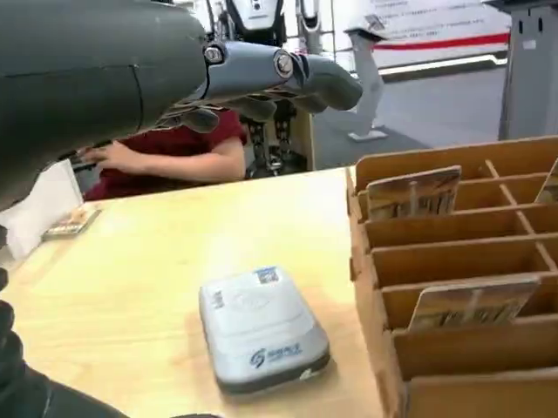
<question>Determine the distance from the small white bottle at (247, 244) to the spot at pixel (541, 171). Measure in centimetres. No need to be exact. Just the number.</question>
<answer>No small white bottle in view</answer>
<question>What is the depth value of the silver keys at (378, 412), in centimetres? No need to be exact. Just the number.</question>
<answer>Not in view</answer>
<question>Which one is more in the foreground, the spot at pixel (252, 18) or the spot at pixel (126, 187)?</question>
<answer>spot at pixel (126, 187)</answer>
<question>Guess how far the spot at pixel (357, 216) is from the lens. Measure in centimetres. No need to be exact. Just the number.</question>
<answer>27</answer>
